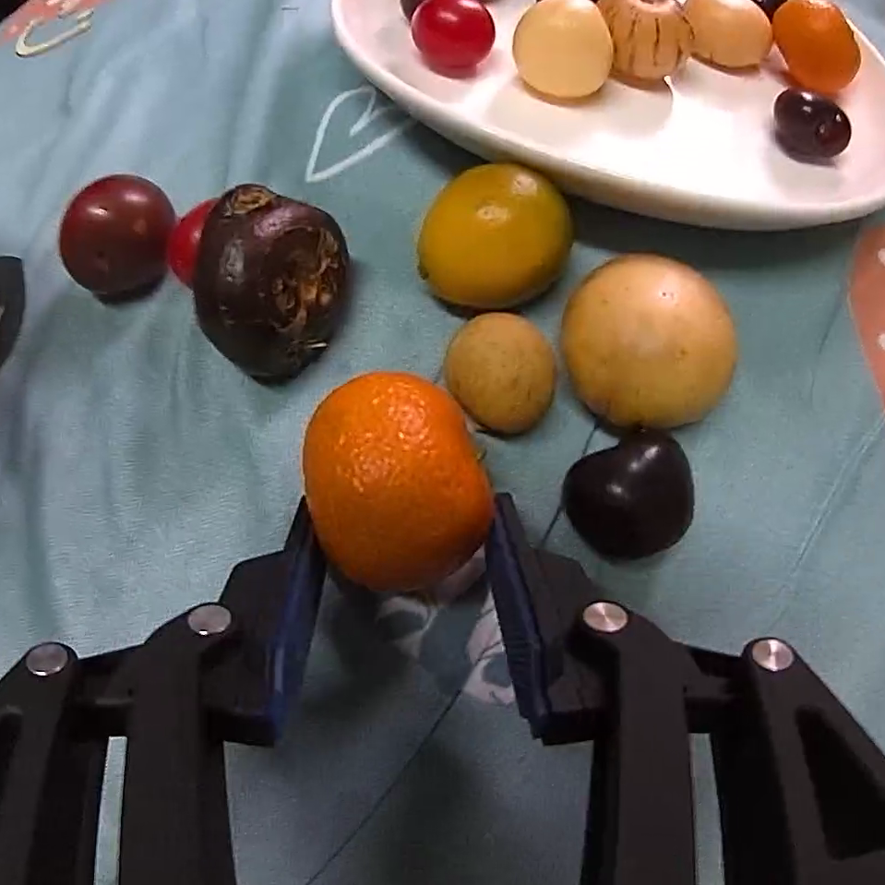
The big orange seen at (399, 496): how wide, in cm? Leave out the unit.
3.4
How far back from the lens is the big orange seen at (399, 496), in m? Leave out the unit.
0.099
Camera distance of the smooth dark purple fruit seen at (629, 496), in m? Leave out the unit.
0.113
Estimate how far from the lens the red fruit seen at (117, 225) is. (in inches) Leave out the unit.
6.0
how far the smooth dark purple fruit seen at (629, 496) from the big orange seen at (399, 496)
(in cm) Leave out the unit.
5.1
